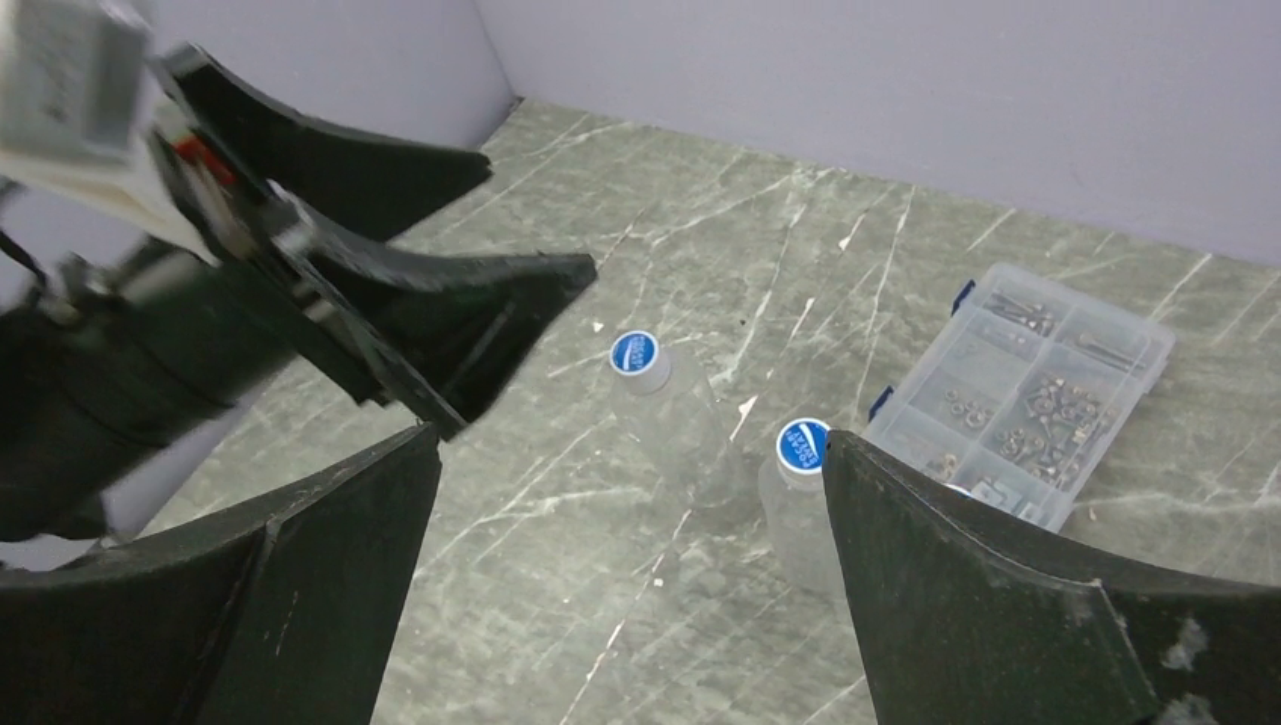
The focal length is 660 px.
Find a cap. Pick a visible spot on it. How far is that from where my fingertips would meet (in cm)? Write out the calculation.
Where the fingertips would meet: pixel (627, 442), depth: about 14.9 cm
Cap: pixel (638, 355), depth: about 36.7 cm
Ahead = object depth - fingertip depth = 36.7 - 14.9 = 21.8 cm
Right of the fingertips: about -0.2 cm
Down from the fingertips: about -2.1 cm
Distance = sqrt(ahead^2 + right^2 + down^2) = sqrt(21.8^2 + (-0.2)^2 + (-2.1)^2) = 21.9 cm
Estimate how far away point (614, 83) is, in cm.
78.6
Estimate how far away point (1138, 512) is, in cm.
45.0
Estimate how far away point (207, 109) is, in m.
0.230
